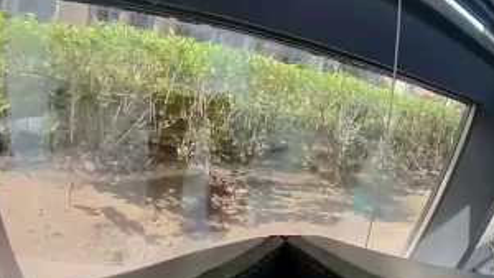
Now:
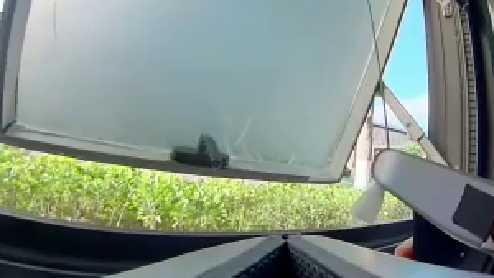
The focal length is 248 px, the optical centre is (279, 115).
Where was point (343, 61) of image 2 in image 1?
out of view
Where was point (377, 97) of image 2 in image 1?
out of view
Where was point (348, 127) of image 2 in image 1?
out of view
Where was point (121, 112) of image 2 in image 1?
out of view
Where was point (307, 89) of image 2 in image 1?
out of view
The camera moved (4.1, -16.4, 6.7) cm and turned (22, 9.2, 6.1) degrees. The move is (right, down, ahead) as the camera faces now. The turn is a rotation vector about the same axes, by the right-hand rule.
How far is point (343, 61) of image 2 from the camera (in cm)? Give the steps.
In image 1: out of view, so can't triangulate
Depth by eye ≈ 60.7 cm
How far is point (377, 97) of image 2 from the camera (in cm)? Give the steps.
In image 1: out of view, so can't triangulate
Depth by eye ≈ 63.4 cm
